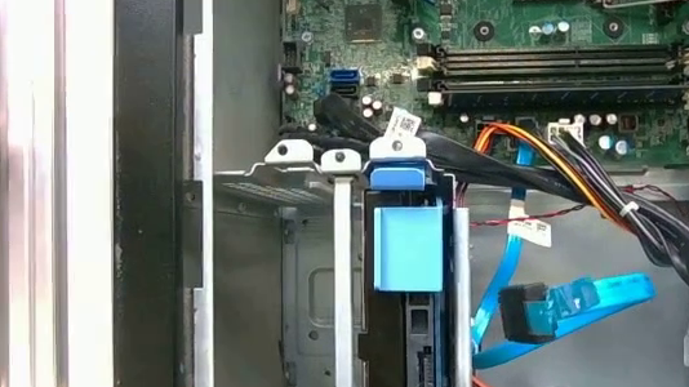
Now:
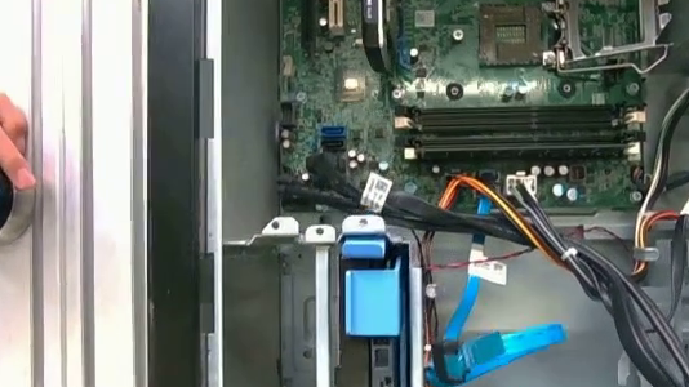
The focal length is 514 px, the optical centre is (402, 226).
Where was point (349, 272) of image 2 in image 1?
[378, 210]
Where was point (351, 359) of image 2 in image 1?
[379, 324]
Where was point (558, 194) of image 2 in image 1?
[605, 147]
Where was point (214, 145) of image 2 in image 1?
[203, 44]
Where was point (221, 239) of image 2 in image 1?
[212, 167]
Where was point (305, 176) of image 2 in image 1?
[312, 126]
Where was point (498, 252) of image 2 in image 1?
[540, 210]
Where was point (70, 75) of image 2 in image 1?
[40, 17]
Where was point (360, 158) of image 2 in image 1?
[376, 105]
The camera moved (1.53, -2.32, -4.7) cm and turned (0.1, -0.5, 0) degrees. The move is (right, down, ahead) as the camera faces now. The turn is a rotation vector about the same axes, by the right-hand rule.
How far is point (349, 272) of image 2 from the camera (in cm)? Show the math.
Same point in image 1: (378, 210)
Lens distortion: small
Without the rotation = (378, 210) rotated by (-0.1, 0.5, 0) degrees = (382, 211)
Shift in y = 211 - 272 = -61 px
Pixels from centre = 211 - 226 = -15 px
Depth = (focal length × move down - pixels from centre × move ahead) / shift = (514 × (-2.32) - (-15) × (-4.7)) / (-61) = (-1192.48 - 70.5) / (-61) = -1262.98 / (-61) = 20.7 cm
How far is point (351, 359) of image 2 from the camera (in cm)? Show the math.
Same point in image 1: (379, 324)
Lens distortion: small
Without the rotation = (379, 324) rotated by (-0.1, 0.5, 0) degrees = (383, 325)
Shift in y = 325 - 359 = -34 px
Pixels from centre = 325 - 226 = 99 px
Depth = (focal length × move down - pixels from centre × move ahead) / shift = (514 × (-2.32) - 99 × (-4.7)) / (-34) = (-1192.48 - (-465.3)) / (-34) = -727.18 / (-34) = 21.4 cm
